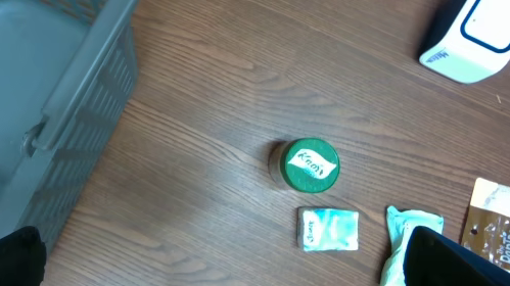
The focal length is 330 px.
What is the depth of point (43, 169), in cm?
19.8
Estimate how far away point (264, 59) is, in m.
0.487
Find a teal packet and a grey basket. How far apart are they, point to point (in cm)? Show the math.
Teal packet: at (327, 226), depth ≈ 43.5 cm
Grey basket: at (7, 58), depth ≈ 44.5 cm
Offset in the image plane ≈ 48.3 cm
Depth offset = 44.5 − 43.5 = 1.0 cm
Distance = √(offset in the image plane² + depth offset²) = √(48.3² + 1.0²) = 48.3 cm
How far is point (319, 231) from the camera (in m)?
0.435
